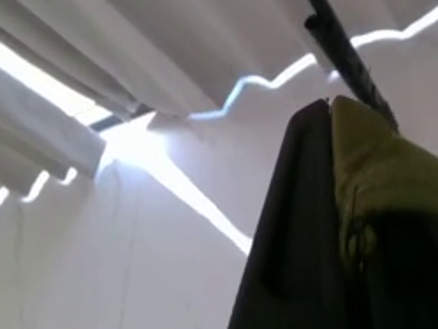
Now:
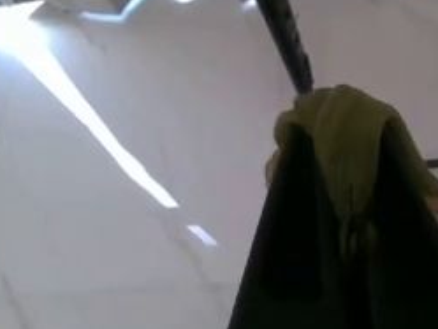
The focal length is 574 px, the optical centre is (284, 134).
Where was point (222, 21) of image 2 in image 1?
[312, 97]
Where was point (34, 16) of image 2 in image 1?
[150, 126]
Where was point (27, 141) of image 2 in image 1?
[160, 235]
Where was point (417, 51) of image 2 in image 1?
out of view
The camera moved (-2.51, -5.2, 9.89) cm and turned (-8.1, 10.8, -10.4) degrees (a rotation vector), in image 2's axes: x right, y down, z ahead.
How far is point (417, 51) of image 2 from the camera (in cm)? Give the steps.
Match in image 1: out of view, so can't triangulate
Depth by eye ≈ 135.0 cm
